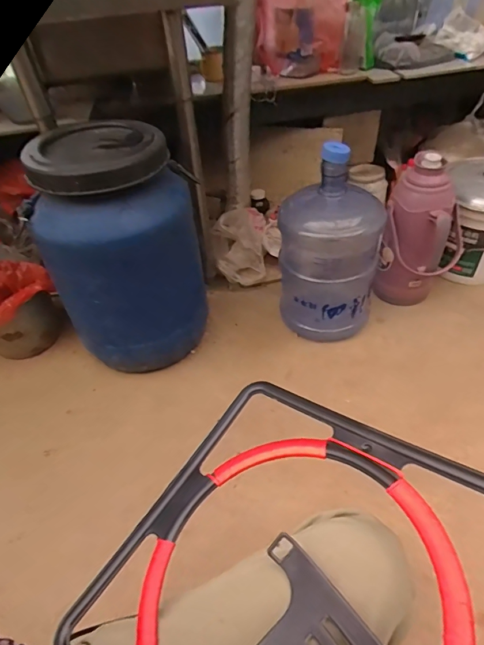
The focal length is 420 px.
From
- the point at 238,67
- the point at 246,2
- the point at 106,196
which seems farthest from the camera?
the point at 238,67

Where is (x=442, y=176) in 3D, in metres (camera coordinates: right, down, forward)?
(0.478, -0.349, 1.014)

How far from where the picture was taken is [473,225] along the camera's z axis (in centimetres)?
112.2

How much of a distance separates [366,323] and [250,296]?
0.362 metres

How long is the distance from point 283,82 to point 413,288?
0.737 metres

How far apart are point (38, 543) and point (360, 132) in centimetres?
161.0

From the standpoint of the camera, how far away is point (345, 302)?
1063 millimetres

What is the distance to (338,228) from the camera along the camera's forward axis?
3.191 feet

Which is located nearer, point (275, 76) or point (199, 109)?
point (199, 109)

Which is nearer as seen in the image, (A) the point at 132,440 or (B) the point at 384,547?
(B) the point at 384,547

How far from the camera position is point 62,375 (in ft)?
3.780

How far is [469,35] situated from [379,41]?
267mm

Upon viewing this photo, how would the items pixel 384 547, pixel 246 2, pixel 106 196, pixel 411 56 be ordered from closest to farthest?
pixel 384 547 < pixel 106 196 < pixel 246 2 < pixel 411 56

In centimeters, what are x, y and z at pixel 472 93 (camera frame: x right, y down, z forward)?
(85.1, -84.7, 157.0)

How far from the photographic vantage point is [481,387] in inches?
41.87

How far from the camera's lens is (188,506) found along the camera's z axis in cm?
43.8

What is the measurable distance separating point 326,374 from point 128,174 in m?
0.652

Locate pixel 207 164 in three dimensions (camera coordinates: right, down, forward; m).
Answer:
(-0.113, -0.511, 1.372)

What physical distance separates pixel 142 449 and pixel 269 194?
3.177ft

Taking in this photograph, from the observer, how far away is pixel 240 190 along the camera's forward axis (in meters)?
1.412

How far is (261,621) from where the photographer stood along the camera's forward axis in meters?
0.358

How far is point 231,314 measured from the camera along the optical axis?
1259mm

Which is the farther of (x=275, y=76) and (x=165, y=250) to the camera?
(x=275, y=76)
